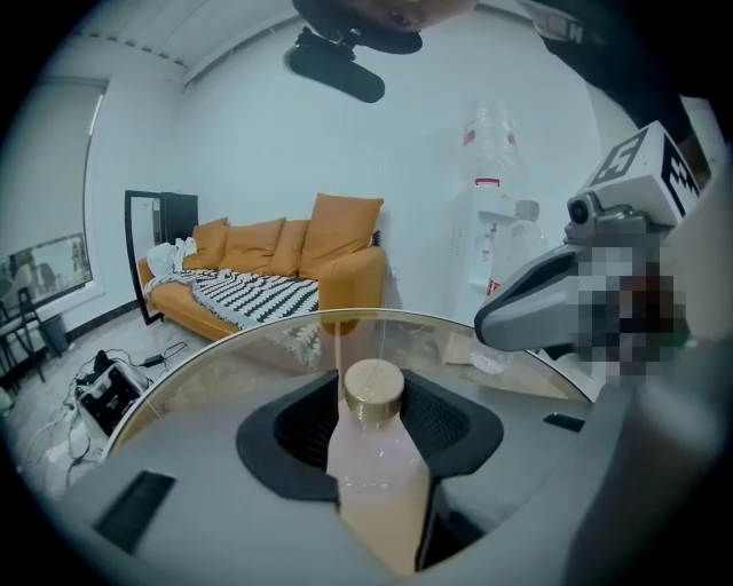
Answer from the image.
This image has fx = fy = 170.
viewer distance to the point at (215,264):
102.7 centimetres.
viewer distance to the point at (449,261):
99.7 centimetres.
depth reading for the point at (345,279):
40.9 centimetres.
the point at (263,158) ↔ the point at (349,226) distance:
94.5 centimetres.
